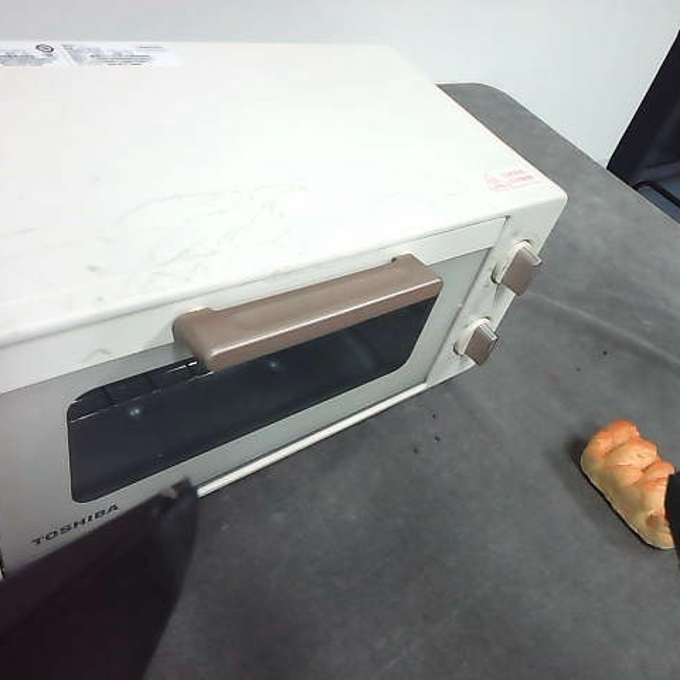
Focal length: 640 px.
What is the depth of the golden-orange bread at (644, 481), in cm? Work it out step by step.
Real size ≈ 5.7 cm
Opposite edges: (613, 508), (667, 462)
Size in pixels = sqrt((667 - 613)^2 + (508 - 462)^2) = 71 px
Depth = focal length * real size / size in pixels = 640 * 5.7 / 71 = 51.4 cm
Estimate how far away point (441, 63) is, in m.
1.063
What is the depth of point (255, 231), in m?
0.298
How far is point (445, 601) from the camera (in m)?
0.423
